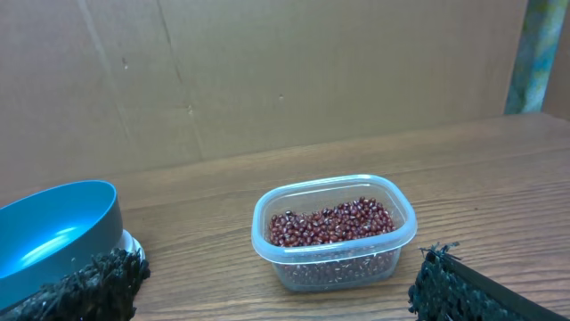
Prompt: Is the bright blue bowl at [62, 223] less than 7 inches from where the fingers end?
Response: No.

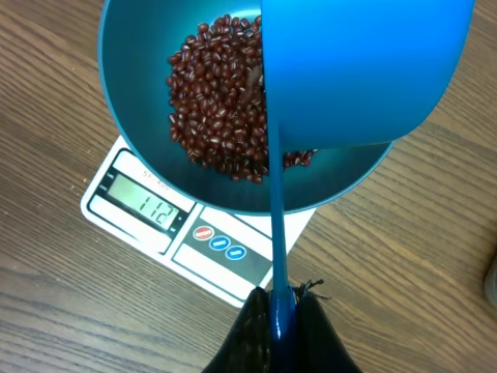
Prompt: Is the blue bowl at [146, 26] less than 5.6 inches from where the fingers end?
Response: No.

